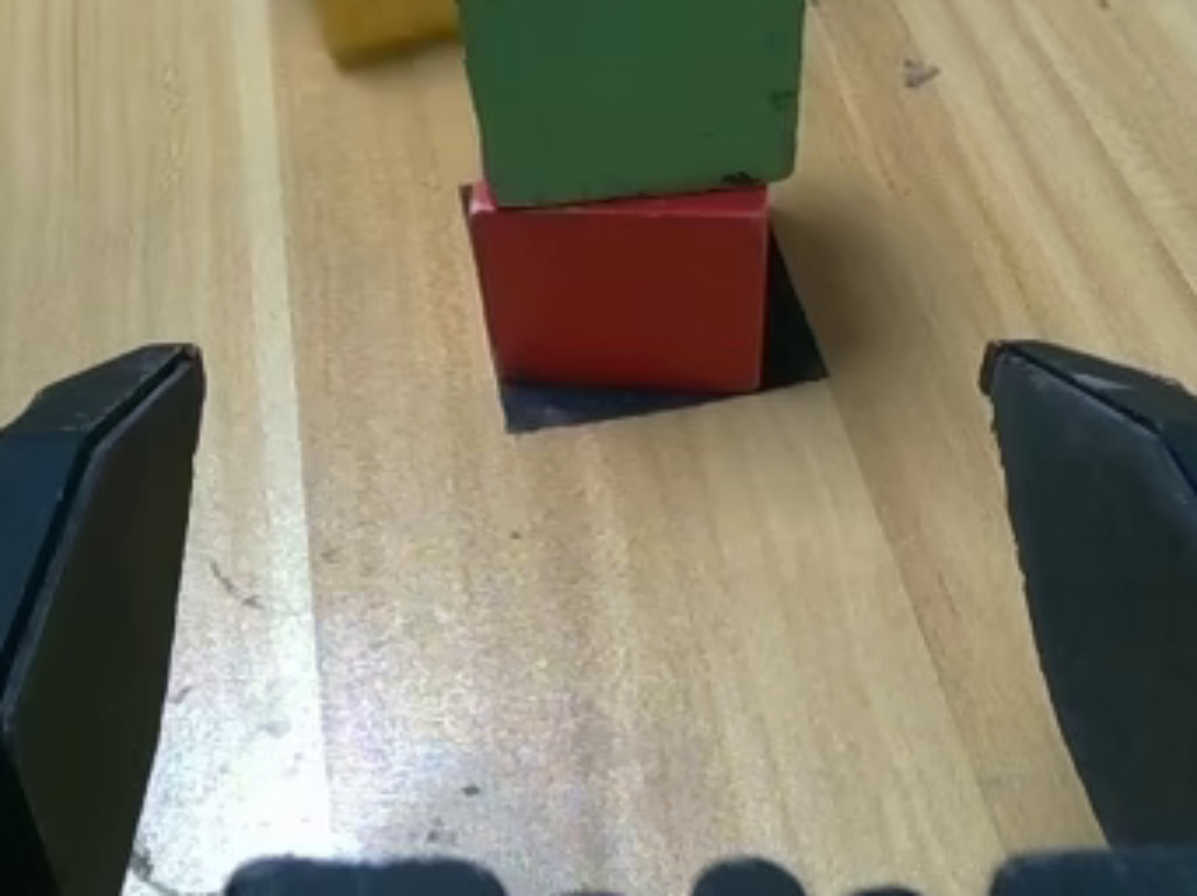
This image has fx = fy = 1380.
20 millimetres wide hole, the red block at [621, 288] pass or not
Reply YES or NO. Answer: NO
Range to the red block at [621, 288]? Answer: About 195 millimetres from the camera.
